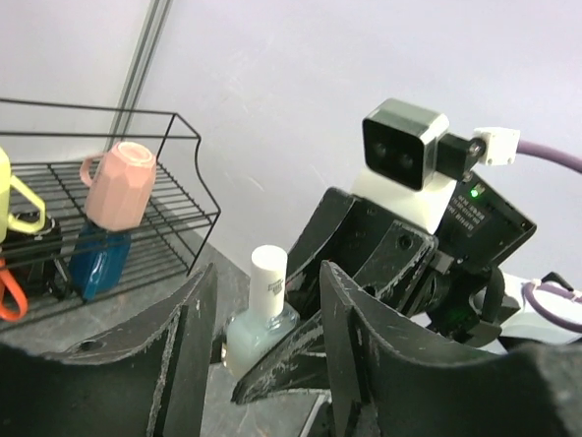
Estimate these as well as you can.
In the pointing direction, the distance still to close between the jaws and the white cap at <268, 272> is 6 millimetres.
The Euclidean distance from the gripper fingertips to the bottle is 42 millimetres.
